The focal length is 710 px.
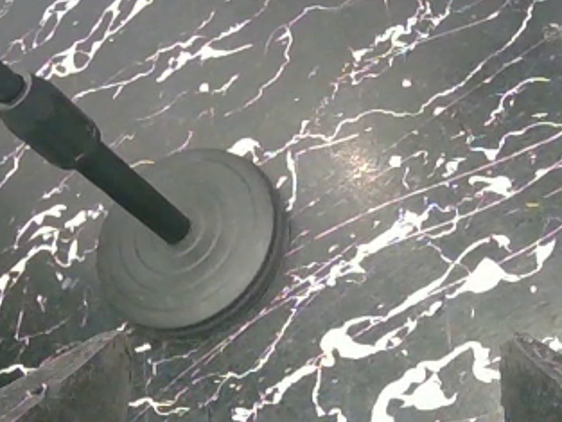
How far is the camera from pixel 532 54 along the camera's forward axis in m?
0.370

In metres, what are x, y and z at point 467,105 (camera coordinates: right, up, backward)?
(0.099, 0.056, -0.371)

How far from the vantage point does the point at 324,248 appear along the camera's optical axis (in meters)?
0.363

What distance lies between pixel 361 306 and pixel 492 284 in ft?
0.208

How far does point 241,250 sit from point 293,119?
0.087m

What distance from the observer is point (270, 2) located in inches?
17.81

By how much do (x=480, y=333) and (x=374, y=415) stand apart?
0.202 feet

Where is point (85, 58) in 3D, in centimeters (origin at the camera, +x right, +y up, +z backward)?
(-13.1, 10.2, -48.9)

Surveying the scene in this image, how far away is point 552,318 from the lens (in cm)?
30.7

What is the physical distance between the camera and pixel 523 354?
5.04 inches

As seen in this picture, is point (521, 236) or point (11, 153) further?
point (11, 153)

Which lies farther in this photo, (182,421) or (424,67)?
(424,67)

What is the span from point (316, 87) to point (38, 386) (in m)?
0.322

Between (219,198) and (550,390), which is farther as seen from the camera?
(219,198)

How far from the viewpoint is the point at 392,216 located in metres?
0.358

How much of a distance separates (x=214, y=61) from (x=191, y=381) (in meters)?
0.200

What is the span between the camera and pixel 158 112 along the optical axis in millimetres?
445

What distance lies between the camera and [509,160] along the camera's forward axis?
0.349m

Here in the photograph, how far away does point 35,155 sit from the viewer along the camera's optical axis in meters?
0.466

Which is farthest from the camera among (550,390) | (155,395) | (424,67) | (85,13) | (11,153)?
(85,13)

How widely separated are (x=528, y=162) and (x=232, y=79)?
185 millimetres

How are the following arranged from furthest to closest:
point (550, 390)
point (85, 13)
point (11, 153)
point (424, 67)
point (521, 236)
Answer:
point (85, 13) > point (11, 153) > point (424, 67) > point (521, 236) > point (550, 390)

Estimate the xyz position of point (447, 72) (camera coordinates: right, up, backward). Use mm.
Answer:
(91, 75, -383)
